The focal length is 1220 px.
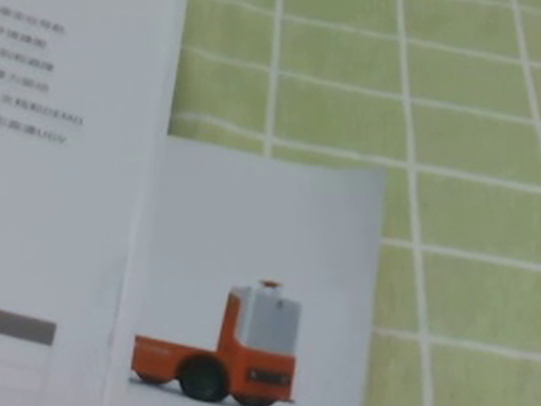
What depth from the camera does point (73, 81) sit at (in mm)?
389

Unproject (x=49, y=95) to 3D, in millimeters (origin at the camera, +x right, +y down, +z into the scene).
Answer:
(-68, -33, 380)

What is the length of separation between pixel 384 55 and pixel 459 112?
0.124ft

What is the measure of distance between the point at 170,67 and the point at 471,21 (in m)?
0.140

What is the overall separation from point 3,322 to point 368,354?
10.3 centimetres

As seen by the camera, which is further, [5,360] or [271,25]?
[271,25]

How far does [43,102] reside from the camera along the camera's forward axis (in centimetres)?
37.7

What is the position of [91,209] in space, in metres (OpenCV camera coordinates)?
(-0.052, 0.002, 0.356)

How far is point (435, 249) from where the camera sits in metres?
0.391

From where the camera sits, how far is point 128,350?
1.070 ft

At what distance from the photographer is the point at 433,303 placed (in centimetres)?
37.2

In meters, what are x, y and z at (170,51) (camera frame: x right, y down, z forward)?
(-0.035, -0.053, 0.430)

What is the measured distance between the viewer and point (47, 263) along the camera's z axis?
337mm

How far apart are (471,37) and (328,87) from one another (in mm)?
79

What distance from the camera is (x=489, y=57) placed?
1.581ft

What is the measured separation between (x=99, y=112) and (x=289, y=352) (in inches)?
3.92

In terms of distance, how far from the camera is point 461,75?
468 mm

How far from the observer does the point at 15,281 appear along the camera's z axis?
32.9 centimetres

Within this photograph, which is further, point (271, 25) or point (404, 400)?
point (271, 25)
